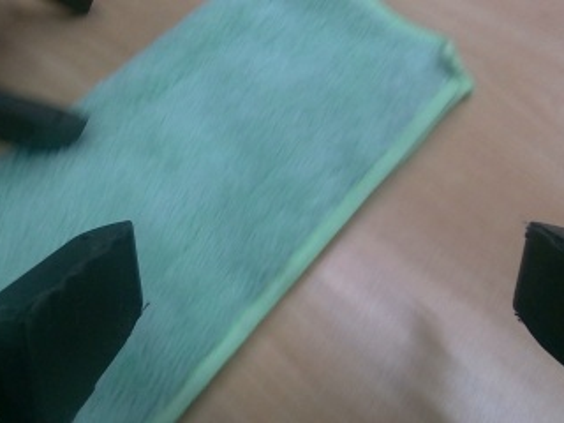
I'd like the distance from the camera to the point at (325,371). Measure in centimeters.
12.5
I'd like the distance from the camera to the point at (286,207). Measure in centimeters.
14.9
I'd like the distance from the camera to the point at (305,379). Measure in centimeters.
12.5
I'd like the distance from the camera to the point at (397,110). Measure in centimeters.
16.2
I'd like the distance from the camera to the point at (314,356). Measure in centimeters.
12.8
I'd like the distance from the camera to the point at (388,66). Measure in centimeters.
17.0
